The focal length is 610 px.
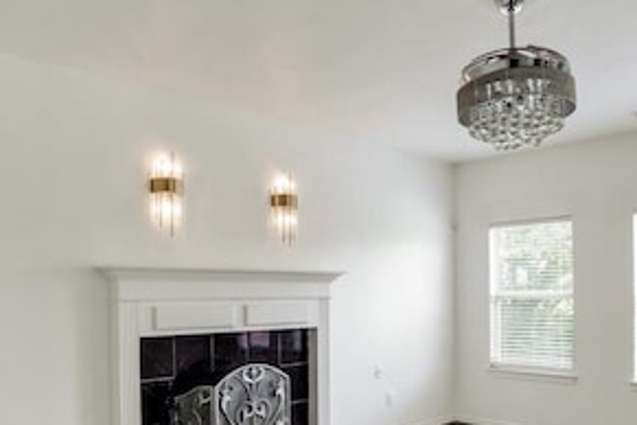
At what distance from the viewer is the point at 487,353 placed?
604 centimetres

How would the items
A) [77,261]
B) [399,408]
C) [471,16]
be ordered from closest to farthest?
[471,16] < [77,261] < [399,408]

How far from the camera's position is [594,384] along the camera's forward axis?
5.24 m

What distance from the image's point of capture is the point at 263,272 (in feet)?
14.8

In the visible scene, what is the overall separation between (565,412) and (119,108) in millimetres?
4573

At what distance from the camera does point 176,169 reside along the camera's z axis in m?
4.33

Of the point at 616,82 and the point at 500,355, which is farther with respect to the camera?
the point at 500,355

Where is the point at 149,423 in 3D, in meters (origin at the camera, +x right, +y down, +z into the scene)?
(-1.13, 1.42, 3.91)

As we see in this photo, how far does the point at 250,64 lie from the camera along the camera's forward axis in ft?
12.7

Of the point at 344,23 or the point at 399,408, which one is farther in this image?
the point at 399,408

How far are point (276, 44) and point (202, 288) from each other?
66.6 inches

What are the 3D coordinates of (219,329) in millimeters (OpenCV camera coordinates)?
(-704, 855, 4277)

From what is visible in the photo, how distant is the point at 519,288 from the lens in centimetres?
597

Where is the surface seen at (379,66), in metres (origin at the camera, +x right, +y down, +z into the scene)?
(0.38, -0.86, 3.89)

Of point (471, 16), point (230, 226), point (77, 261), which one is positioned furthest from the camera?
point (230, 226)

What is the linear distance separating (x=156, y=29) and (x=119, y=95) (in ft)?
2.93

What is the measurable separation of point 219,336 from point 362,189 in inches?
78.6

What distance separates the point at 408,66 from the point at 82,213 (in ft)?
7.31

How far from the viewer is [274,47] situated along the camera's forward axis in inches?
142

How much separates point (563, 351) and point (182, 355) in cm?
357

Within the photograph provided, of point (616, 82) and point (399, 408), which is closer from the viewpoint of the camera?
point (616, 82)

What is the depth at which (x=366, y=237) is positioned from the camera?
5556 millimetres

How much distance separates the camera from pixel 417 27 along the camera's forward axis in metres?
3.34
